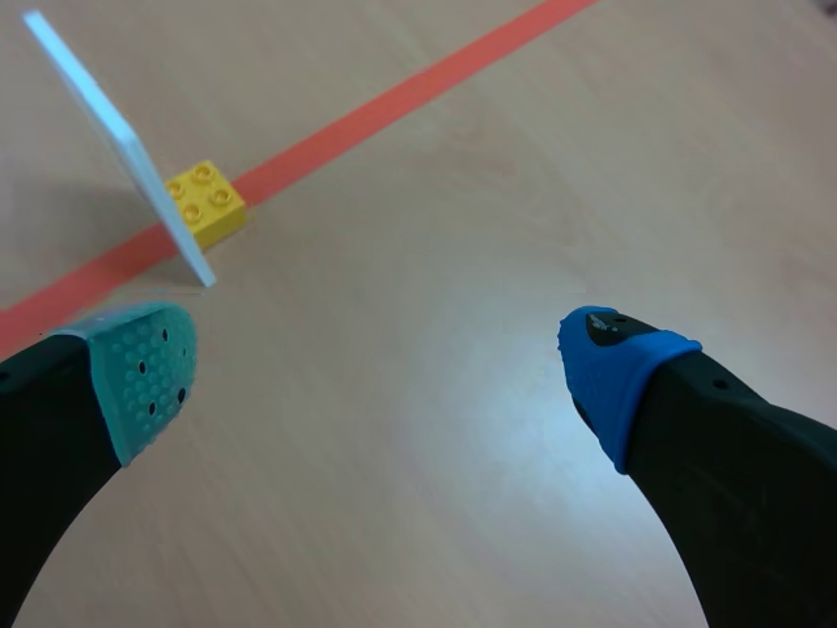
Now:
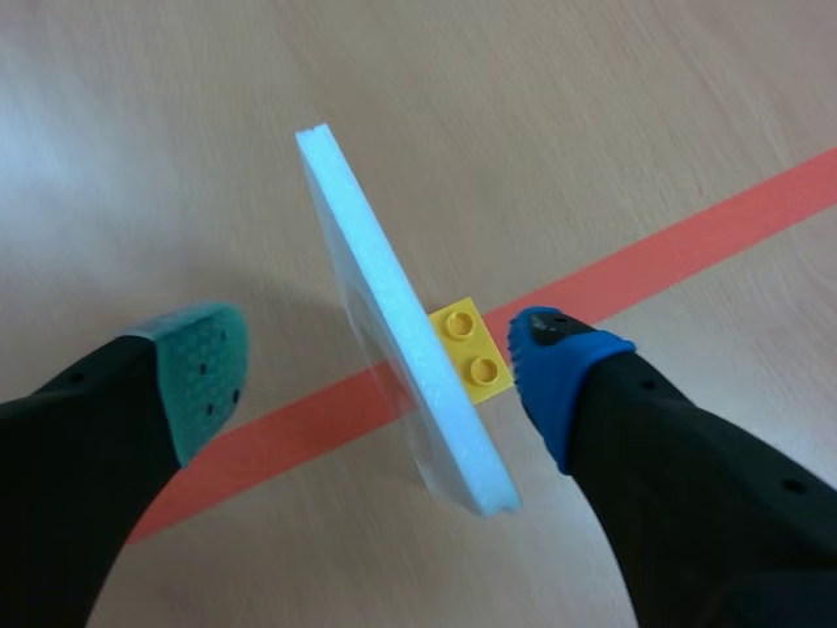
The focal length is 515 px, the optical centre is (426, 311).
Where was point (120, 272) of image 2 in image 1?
out of view
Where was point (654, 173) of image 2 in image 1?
[336, 81]
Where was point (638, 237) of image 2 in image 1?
[329, 119]
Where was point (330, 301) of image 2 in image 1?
[125, 187]
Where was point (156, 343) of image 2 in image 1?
on the gripper
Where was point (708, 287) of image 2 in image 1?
[376, 141]
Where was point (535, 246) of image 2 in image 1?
[262, 134]
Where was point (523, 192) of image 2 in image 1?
[251, 104]
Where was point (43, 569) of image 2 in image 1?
on the gripper
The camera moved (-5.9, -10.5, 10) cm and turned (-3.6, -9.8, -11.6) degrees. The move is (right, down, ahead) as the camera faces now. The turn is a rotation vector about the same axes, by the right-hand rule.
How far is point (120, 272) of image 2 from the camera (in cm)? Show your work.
Same point in image 1: out of view, so can't triangulate
Depth by eye ≈ 18.7 cm
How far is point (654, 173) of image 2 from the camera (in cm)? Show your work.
Same point in image 1: (336, 81)
Lens distortion: small
Corrected for the turn = (336, 81) rotated by (3.6, 9.8, 11.6) degrees = (475, 38)
Parallax in x = 475 − 654 = -179 px
Pixels from centre = 475 − 426 = 49 px
Depth = (focal length × move right − pixels from centre × move ahead) / parallax = (515 × (-5.9) − 49 × 10) / (-179) = (-3038.5 − 490) / (-179) = -3528.5 / (-179) = 19.7 cm
